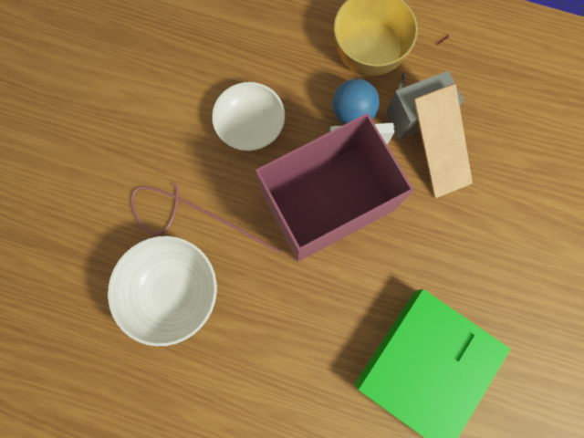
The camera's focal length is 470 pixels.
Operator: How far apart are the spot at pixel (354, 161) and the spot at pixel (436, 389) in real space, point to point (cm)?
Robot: 32.9
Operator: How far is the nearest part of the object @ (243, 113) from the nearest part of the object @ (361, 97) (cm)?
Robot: 7.0
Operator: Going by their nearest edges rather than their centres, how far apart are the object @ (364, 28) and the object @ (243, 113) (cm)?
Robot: 11.1
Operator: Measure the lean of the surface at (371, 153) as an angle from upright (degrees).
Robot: 0
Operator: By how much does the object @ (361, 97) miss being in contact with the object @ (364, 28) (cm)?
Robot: 1.9
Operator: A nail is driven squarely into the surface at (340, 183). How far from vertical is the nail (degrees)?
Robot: 0
